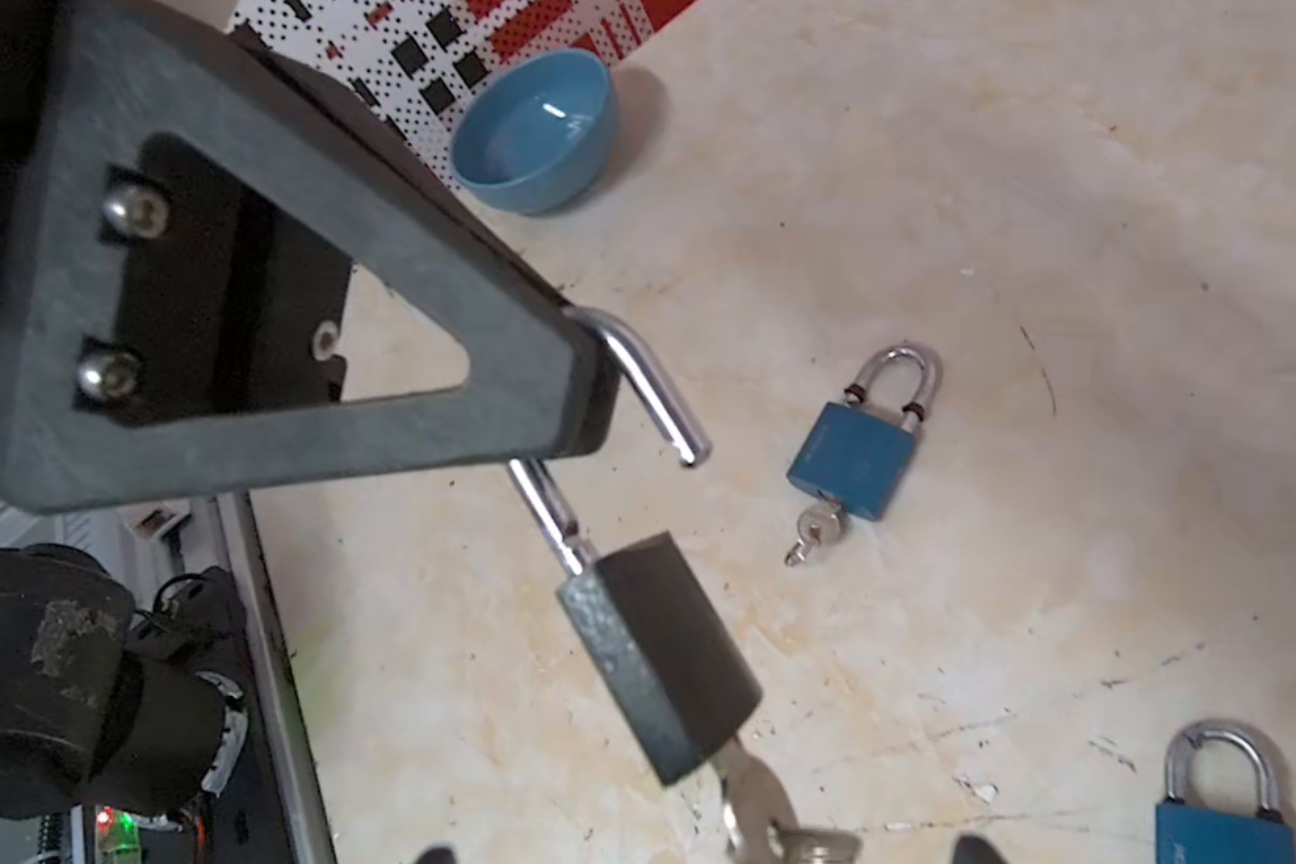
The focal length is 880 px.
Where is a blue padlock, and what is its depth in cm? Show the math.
Position in the image: (854, 454)
Opposite edges: (799, 563), (912, 344)
Size in pixels = √((912 - 799)² + (563 - 344)²) = 246 px
True size ≈ 11.2 cm
Distance = focal length · true size / size in pixels = 880 · 11.2 / 246 = 40.1 cm
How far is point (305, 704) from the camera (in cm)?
44.7
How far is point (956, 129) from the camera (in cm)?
47.6
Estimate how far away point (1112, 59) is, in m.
0.46
